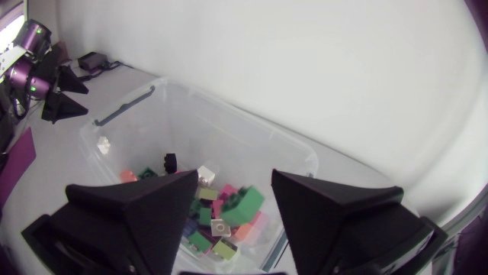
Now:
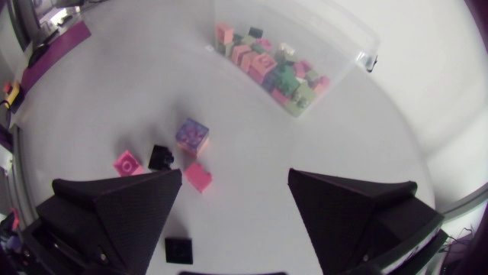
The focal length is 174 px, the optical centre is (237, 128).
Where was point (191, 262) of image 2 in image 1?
out of view
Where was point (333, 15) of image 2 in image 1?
[246, 133]
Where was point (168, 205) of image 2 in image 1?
on the gripper
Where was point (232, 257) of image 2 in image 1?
out of view
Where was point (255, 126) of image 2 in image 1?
out of view
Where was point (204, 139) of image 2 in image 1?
out of view
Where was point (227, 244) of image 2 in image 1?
out of view
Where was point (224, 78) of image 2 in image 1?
hidden
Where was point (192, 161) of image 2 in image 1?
out of view
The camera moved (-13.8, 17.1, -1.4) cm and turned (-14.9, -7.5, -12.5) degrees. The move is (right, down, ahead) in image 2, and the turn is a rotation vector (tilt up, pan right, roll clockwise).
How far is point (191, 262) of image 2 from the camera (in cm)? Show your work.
In image 1: out of view, so can't triangulate
Depth by eye ≈ 14.9 cm
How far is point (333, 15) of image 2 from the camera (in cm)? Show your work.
In image 1: (246, 133)
Lens distortion: too large to triangulate
Depth by eye ≈ 24.6 cm
